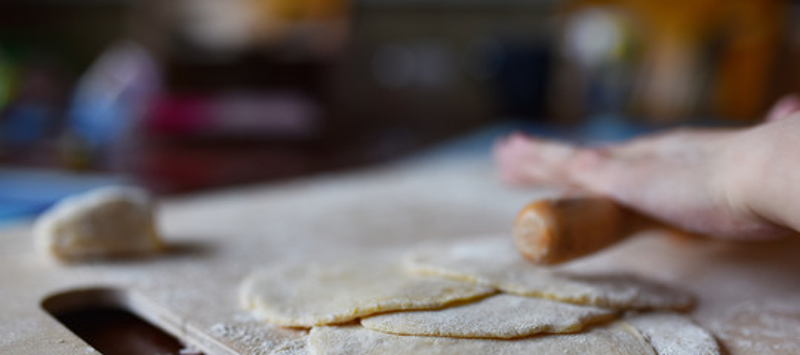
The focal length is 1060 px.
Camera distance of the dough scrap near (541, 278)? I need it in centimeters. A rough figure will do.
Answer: The estimated depth of the dough scrap near (541, 278) from the camera is 42 centimeters.
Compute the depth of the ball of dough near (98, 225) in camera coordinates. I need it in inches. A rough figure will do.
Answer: Looking through the camera, the ball of dough near (98, 225) is about 18 inches away.
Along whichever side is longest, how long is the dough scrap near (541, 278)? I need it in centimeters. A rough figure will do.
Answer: The longest side of the dough scrap near (541, 278) is approximately 11 centimeters.
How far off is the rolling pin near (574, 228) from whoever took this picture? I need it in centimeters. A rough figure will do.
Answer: From the viewpoint of this photo, the rolling pin near (574, 228) is 41 centimeters away.
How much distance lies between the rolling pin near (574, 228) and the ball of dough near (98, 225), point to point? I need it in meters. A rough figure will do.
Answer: distance from the rolling pin near (574, 228) to the ball of dough near (98, 225) is roughly 0.21 meters
